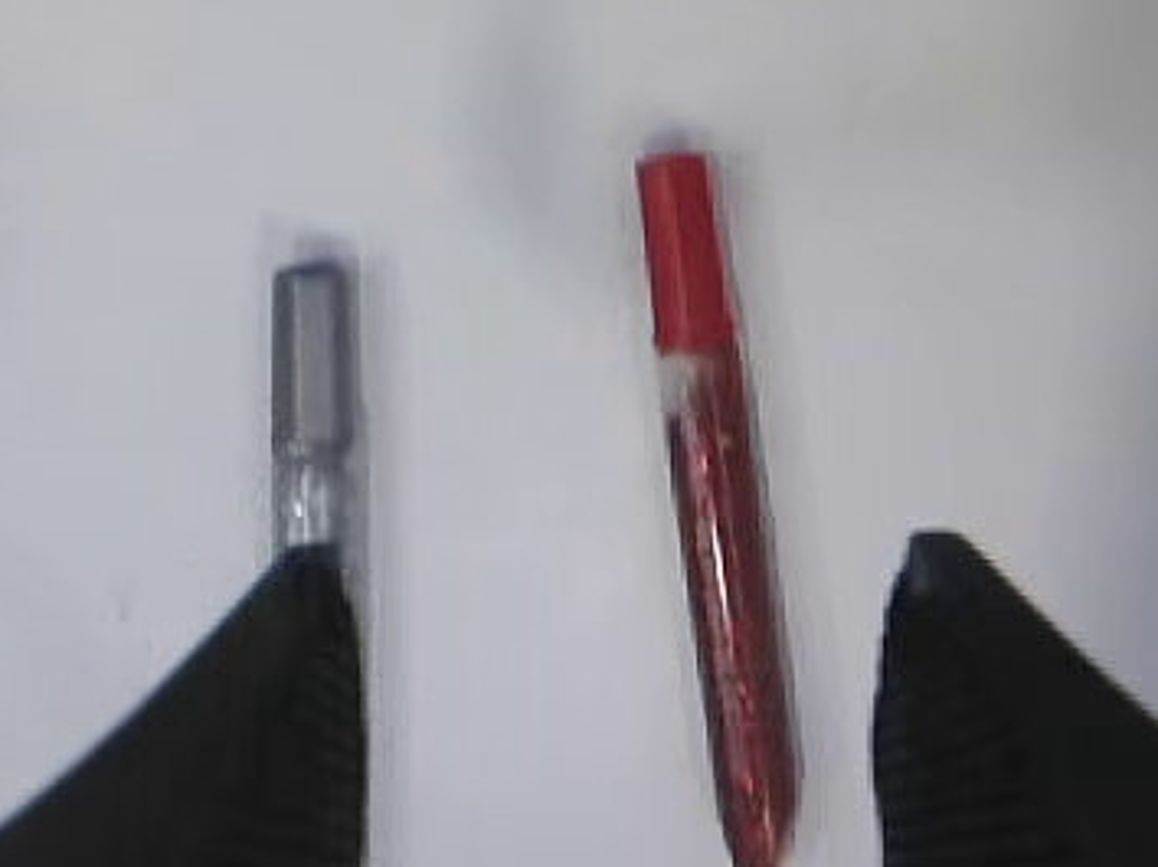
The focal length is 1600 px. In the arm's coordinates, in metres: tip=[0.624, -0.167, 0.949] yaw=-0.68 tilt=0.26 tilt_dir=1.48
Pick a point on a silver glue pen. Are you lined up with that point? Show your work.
Silver glue pen: pixel (309, 404)
Spot straight below the gripper: (718, 219)
Gap right in the image: about -0.068 m
Gap up in the image: about -0.032 m
Image right, in the arm's axes = (cos(yaw), sin(yaw)) = (cos(-0.68), sin(-0.68)) = (0.778, -0.629)
Image up, in the arm's axes = (-sin(yaw), cos(yaw)) = (0.629, 0.778)
Move = gap right * image right + gap up * image up = -0.068 * (0.778, -0.629) + (-0.032) * (0.629, 0.778) = (-0.073, 0.018) m
New position = tip + move = (0.624, -0.167) + (-0.073, 0.018) = (0.551, -0.149) m
Length of the move = sqrt((-0.073)^2 + 0.018^2) = 0.075 m
Lined up (within 0.02 m)? 0.075 >= 0.02, so no
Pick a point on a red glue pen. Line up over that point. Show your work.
Red glue pen: pixel (708, 502)
Spot straight below the gripper: (718, 219)
Gap right in the image: about -0.001 m
Gap up in the image: about -0.045 m
Image right, in the arm's axes = (cos(yaw), sin(yaw)) = (cos(-0.68), sin(-0.68)) = (0.778, -0.629)
Image up, in the arm's axes = (-sin(yaw), cos(yaw)) = (0.629, 0.778)
Move = gap right * image right + gap up * image up = -0.001 * (0.778, -0.629) + (-0.045) * (0.629, 0.778) = (-0.029, -0.034) m
New position = tip + move = (0.624, -0.167) + (-0.029, -0.034) = (0.595, -0.201) m
Length of the move = sqrt((-0.029)^2 + (-0.034)^2) = 0.045 m
Already lined up (within 0.02 m)? 0.045 >= 0.02, so no
